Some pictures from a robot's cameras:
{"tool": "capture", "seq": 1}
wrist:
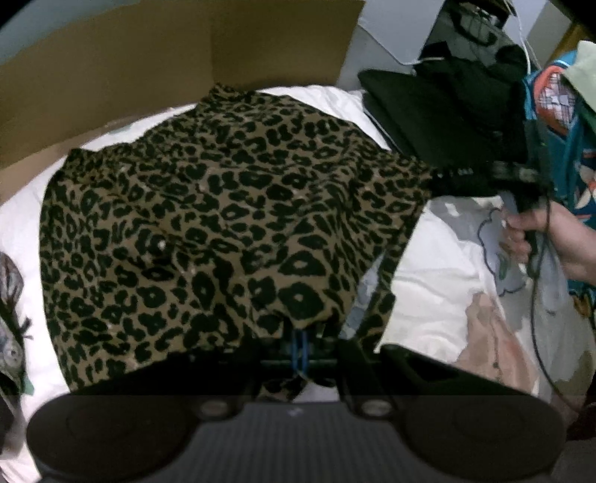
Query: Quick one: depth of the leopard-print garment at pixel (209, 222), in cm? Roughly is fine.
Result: ~27 centimetres
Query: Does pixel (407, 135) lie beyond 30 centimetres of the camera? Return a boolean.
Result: true
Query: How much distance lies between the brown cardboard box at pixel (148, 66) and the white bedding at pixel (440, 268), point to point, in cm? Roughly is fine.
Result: ~52 centimetres
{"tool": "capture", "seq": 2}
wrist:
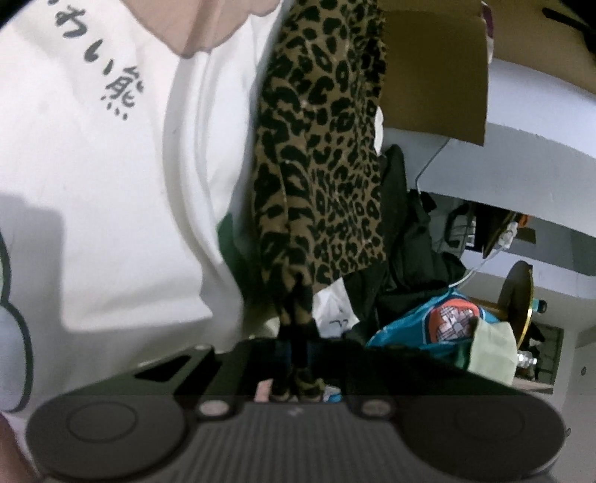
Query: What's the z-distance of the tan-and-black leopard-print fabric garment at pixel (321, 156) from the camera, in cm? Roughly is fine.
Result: ~27 centimetres
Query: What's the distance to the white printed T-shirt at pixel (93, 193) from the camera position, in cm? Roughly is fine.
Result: ~10 centimetres
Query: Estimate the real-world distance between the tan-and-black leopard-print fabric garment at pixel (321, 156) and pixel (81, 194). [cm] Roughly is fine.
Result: ~22 centimetres
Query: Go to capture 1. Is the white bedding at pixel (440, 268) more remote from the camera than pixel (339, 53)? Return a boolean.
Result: false
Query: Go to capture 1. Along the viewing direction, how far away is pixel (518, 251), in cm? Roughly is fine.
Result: ~24 centimetres
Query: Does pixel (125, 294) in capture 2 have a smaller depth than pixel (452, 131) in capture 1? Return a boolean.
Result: true
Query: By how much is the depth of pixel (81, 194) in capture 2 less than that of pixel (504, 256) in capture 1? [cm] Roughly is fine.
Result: 23 centimetres
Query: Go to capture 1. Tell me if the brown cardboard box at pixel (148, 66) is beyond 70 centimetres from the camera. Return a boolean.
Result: false
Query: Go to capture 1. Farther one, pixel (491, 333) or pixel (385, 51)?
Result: pixel (385, 51)
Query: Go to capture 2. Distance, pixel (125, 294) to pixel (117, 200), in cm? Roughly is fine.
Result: ~5 centimetres
